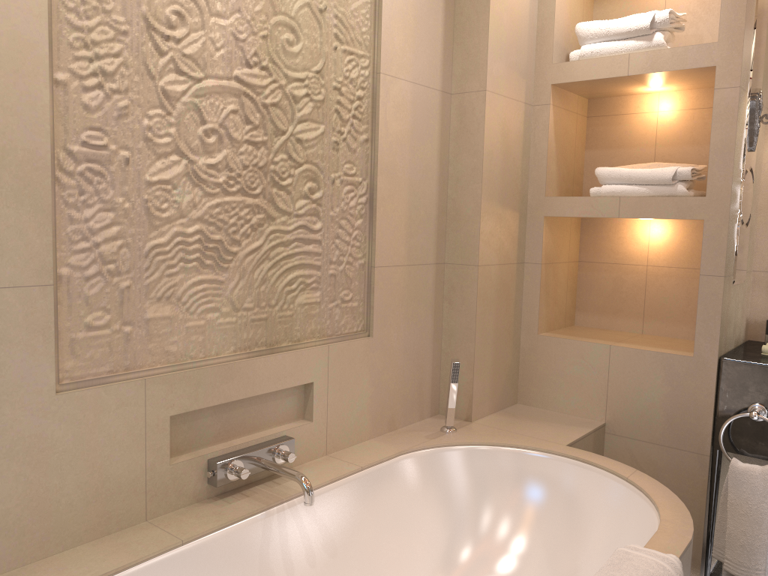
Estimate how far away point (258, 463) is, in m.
1.756
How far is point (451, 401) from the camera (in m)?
2.361
